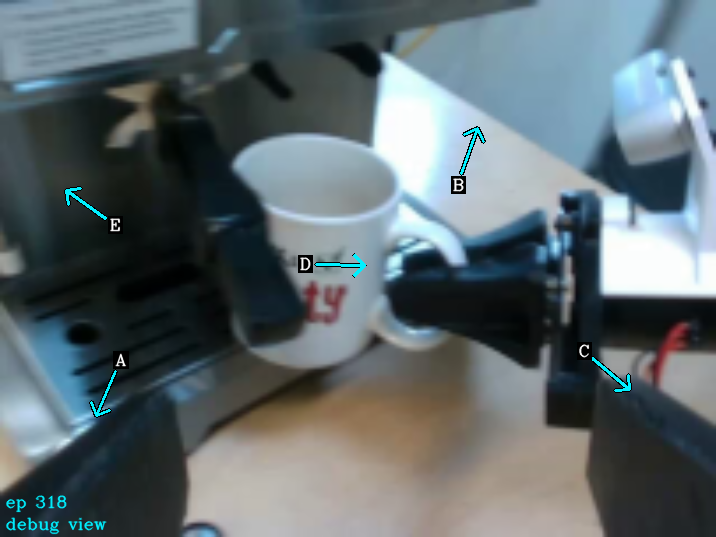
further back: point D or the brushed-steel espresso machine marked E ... the brushed-steel espresso machine marked E
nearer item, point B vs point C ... point C
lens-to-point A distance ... 34.0 cm
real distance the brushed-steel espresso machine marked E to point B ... 49.0 cm
